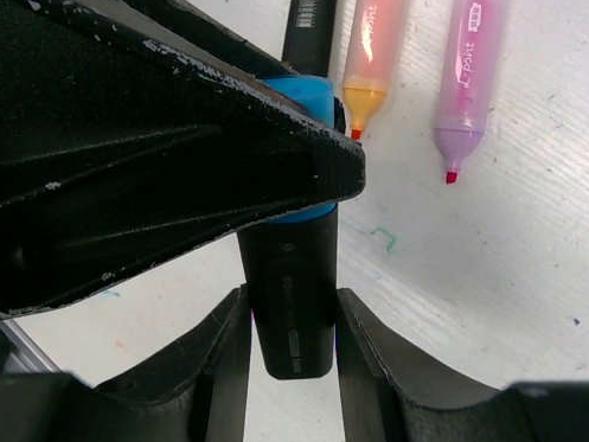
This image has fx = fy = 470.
**quick check: pixel column 294, row 83 or pixel column 288, row 343 closer to cam? Use a full sentence.**
In the depth comparison of pixel column 294, row 83 and pixel column 288, row 343, the closer one is pixel column 294, row 83.

**distance from camera to pixel column 431, row 174? Use a full sentence.**
From the viewpoint of this photo, pixel column 431, row 174 is 236 mm away.

**Say which is nearer to the lens: pixel column 184, row 411 or pixel column 126, row 229. Use a full sentence.**
Checking pixel column 184, row 411 against pixel column 126, row 229, the one with less depth is pixel column 184, row 411.

